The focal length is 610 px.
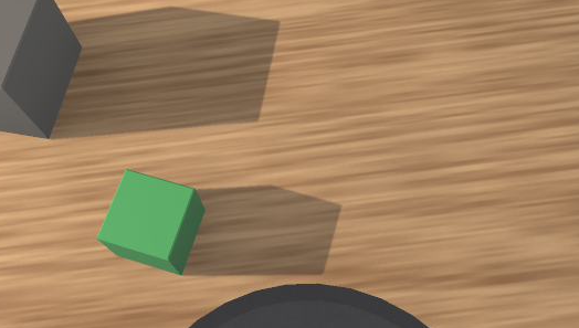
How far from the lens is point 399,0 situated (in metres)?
0.277

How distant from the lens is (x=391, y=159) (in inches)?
9.81

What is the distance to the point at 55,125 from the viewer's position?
0.842 ft

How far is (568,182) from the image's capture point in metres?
0.245

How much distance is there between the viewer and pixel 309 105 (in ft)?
0.848

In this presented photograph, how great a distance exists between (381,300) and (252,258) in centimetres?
11.6

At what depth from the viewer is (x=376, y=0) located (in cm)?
27.7

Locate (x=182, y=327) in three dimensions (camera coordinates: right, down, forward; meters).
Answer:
(-0.039, 0.060, 0.226)

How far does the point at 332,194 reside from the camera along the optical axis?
24.4cm

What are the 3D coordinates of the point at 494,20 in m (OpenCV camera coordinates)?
(0.090, -0.063, 0.273)

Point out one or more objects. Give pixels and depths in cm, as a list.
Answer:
- block (153, 221): 21.3 cm

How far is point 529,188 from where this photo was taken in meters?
0.244

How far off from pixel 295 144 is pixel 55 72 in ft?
0.339

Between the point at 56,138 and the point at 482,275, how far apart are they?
17.8 centimetres
